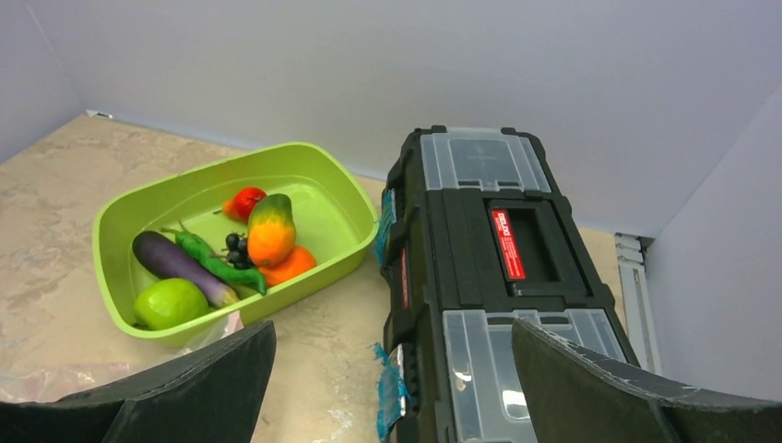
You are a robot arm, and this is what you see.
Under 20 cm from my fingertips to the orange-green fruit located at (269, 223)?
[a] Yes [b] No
b
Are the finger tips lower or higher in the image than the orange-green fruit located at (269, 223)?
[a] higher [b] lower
b
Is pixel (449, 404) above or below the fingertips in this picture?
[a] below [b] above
a
